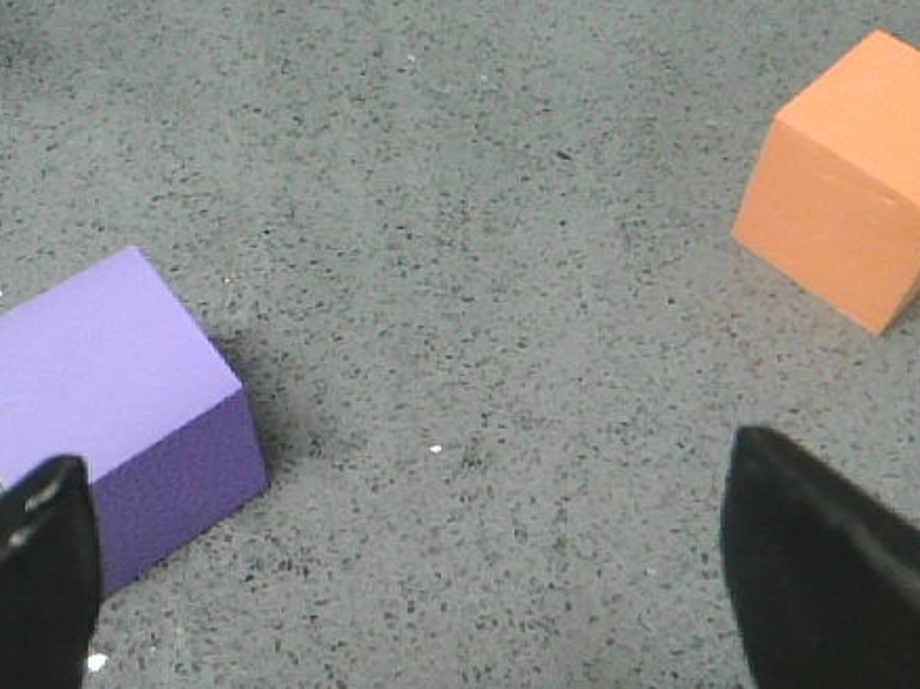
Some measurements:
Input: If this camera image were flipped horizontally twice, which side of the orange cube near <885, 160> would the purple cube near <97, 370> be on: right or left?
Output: left
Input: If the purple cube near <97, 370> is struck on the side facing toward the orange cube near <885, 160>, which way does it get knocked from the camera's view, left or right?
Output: left
